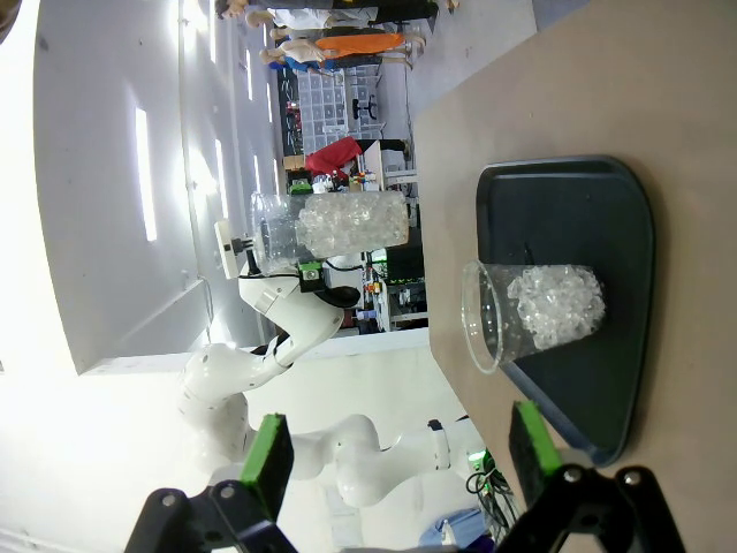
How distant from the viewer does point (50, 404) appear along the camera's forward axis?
184.8 centimetres

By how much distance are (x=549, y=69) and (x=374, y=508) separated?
2390 mm

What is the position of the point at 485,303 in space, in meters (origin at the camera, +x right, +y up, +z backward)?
(0.100, -0.012, -0.344)

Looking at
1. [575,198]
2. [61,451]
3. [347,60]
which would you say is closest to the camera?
[575,198]

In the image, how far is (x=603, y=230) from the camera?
0.30 meters

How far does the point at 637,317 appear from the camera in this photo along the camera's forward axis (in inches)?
10.41

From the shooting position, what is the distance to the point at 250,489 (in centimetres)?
10.4

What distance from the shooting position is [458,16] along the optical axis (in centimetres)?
251.9

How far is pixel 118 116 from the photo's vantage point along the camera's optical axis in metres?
2.42

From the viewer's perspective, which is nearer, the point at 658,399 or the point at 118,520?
the point at 658,399

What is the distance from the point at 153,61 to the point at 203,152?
4.267 feet

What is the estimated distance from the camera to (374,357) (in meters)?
1.91

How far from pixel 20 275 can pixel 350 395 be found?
193.8 centimetres

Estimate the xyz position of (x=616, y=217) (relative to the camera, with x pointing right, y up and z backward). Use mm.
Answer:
(192, 56, -276)

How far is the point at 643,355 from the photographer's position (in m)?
0.25

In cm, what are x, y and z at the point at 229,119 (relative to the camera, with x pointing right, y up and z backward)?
(-186.8, 229.2, -500.2)

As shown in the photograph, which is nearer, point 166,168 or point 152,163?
point 152,163

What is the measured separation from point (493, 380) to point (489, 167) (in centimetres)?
32.0

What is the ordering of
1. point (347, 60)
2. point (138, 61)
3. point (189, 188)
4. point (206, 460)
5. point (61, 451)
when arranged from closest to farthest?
point (206, 460), point (61, 451), point (138, 61), point (189, 188), point (347, 60)

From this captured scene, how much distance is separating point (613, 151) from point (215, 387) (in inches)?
30.10

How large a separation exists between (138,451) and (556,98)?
2439mm

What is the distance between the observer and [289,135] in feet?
22.15

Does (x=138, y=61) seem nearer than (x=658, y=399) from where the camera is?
No
